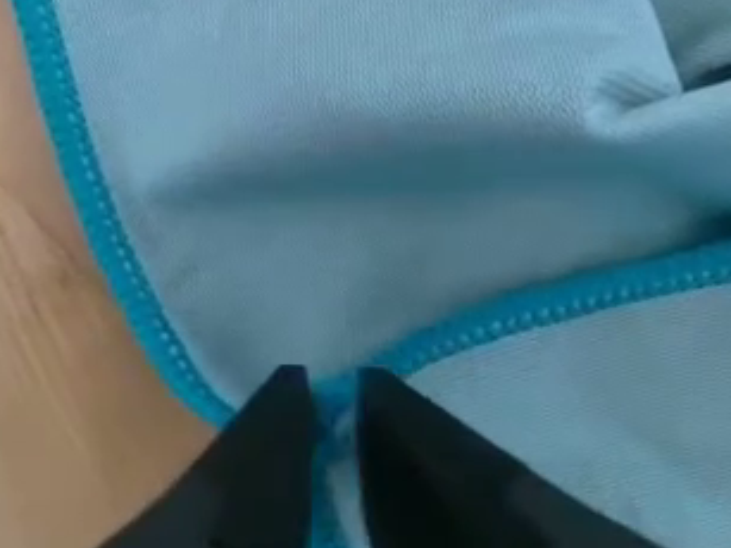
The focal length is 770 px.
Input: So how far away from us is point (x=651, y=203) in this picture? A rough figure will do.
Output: 122 mm
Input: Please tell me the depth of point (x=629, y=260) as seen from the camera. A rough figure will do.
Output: 125 mm
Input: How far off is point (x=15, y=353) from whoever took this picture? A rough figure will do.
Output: 125 mm
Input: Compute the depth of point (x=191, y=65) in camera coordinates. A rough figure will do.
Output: 116 mm
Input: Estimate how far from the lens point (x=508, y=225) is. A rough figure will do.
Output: 123 mm
